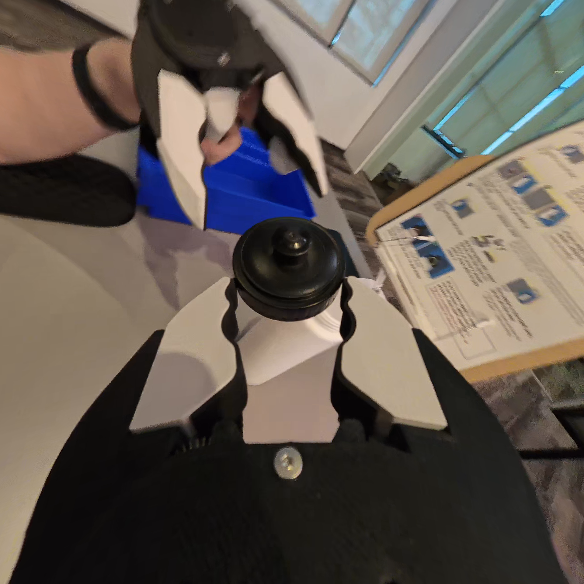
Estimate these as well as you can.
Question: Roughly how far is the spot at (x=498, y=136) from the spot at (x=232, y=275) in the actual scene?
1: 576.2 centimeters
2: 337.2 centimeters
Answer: 1

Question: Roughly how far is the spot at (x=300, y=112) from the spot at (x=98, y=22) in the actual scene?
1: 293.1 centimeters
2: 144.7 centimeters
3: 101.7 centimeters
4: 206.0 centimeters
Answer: 1

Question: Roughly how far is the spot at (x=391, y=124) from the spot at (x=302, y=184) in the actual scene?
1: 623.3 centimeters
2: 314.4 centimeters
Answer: 2

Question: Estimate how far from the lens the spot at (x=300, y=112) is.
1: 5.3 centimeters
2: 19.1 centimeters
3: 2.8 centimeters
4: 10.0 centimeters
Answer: 2

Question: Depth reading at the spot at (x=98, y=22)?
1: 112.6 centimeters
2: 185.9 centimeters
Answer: 2

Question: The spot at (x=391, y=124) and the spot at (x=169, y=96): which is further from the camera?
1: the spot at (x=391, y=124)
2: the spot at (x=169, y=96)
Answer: 1

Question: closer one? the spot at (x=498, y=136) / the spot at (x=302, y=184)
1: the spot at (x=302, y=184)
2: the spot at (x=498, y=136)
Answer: 1

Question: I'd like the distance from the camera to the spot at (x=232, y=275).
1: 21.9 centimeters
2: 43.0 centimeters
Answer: 2

